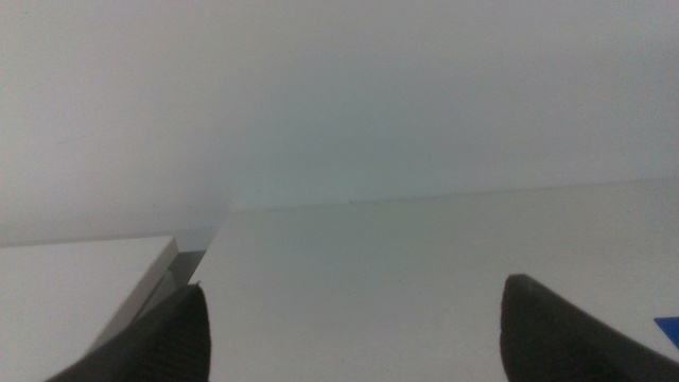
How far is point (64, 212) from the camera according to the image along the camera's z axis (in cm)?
68.4

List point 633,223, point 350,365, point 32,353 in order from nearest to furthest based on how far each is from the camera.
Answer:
1. point 350,365
2. point 32,353
3. point 633,223

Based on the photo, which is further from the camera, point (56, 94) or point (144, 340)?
point (56, 94)

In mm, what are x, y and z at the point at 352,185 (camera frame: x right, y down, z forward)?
(11, -11, 654)

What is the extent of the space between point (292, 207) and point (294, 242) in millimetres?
103

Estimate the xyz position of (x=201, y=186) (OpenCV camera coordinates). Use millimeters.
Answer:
(-198, -10, 663)

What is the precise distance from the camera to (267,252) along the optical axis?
22.25 inches

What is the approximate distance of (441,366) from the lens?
1.208ft

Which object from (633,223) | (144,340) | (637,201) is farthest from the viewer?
(637,201)

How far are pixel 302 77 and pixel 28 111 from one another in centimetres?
36.0

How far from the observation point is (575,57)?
0.577 meters

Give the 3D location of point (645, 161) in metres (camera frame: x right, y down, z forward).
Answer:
(0.391, -0.041, 0.628)

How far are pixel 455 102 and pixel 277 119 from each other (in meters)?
0.227

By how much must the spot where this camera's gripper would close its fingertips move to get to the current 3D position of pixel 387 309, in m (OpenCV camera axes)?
(0.036, 0.077, 0.320)

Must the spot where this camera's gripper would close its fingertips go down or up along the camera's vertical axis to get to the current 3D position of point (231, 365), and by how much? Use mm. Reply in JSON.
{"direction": "down", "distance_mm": 112}

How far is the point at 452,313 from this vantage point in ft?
1.390

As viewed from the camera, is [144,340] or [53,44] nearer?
[144,340]

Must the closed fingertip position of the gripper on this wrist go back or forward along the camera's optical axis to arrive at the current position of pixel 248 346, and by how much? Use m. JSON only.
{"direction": "forward", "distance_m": 0.293}

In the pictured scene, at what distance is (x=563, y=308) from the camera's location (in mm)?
96

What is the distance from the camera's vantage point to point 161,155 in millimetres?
645

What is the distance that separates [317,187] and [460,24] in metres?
0.273

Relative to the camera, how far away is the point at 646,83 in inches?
23.09

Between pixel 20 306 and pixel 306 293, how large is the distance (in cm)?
30.5

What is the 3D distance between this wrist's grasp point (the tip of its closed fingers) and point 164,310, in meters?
0.045

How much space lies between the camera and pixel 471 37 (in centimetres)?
57.1

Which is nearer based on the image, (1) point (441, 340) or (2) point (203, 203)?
(1) point (441, 340)

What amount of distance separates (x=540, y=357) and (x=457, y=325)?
32.5 centimetres
